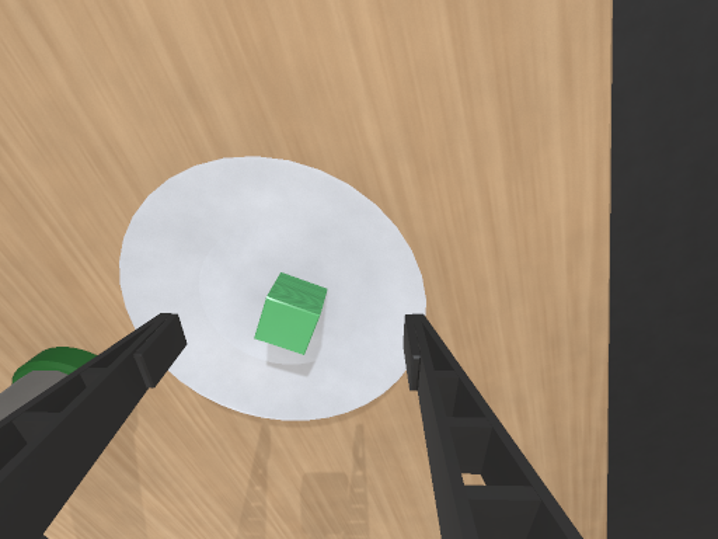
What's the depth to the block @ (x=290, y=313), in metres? Close to 0.201 m.
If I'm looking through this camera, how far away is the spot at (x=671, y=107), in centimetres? Depth: 75.4 cm.
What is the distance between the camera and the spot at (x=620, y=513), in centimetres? I'd say 142.6 cm.
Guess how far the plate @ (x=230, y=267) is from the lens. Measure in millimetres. That's 228 mm.
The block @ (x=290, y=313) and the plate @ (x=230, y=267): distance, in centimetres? I'd say 6.1 cm.
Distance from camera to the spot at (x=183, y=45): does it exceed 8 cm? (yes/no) Yes.
